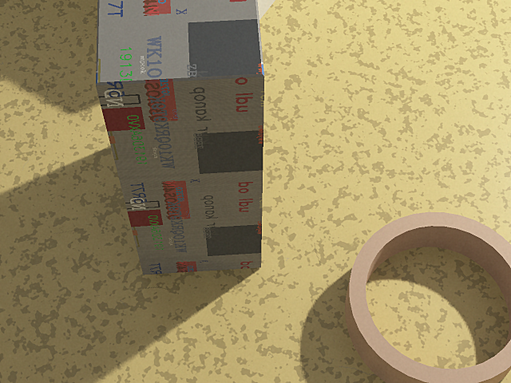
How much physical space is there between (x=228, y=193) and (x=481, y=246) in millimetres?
143

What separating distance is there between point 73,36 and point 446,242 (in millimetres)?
257

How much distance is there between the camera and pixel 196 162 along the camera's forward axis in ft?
1.258

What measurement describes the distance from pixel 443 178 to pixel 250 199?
0.142 metres

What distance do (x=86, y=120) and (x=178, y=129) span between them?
0.178 metres

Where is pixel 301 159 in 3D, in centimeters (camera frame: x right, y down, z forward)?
(2.6, -1.8, 51.3)

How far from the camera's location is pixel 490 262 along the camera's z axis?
0.470 metres

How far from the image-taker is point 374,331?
436mm

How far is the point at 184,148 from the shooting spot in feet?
1.226

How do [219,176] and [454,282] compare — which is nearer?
[219,176]

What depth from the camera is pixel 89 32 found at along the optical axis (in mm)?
558

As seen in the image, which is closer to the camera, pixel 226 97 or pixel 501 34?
pixel 226 97

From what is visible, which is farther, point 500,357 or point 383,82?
point 383,82

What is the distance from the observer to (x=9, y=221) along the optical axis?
493 mm

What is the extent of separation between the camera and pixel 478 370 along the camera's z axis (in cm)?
42.7

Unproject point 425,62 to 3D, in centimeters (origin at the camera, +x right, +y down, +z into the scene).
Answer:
(10.2, -7.8, 54.7)

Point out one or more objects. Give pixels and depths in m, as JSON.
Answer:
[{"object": "box", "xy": [186, 128], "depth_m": 0.361}]

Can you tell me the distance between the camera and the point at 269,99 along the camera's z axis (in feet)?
1.750
